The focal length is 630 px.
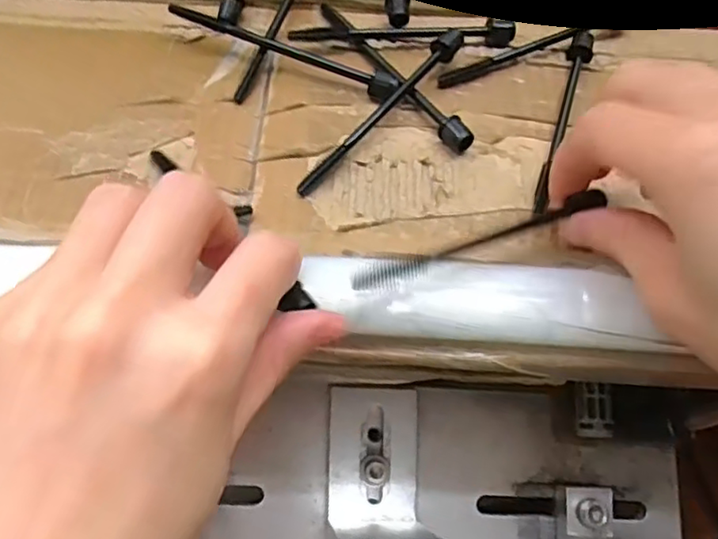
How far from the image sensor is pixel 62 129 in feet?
0.808

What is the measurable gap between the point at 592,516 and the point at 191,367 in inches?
7.99

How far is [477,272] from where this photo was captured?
209 millimetres

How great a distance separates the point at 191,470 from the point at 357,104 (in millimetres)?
175

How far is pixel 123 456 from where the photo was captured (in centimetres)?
12.3

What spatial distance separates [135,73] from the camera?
26.2 centimetres

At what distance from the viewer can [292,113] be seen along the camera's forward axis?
257 millimetres

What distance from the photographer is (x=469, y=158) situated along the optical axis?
0.251 metres

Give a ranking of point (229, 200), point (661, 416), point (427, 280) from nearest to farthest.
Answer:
point (427, 280) → point (229, 200) → point (661, 416)

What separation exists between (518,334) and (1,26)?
0.822 ft

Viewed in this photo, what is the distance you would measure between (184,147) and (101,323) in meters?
0.132

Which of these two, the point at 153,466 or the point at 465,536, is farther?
the point at 465,536

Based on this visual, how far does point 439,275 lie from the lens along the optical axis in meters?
0.207

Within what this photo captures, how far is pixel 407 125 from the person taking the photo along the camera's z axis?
25.8 cm

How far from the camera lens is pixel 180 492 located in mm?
130

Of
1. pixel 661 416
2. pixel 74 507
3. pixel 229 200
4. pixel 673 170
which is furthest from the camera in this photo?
pixel 661 416

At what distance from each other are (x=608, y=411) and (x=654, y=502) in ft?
0.173

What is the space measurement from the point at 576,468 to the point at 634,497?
29mm

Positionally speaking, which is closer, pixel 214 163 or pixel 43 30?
pixel 214 163

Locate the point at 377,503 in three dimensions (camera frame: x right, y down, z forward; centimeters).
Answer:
(0.8, 9.8, 26.5)

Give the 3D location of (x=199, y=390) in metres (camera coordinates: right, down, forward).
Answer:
(-0.032, 0.025, 0.129)

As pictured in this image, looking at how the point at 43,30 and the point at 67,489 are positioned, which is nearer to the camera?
the point at 67,489

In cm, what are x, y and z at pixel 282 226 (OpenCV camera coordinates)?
(-2.7, -1.5, 22.6)
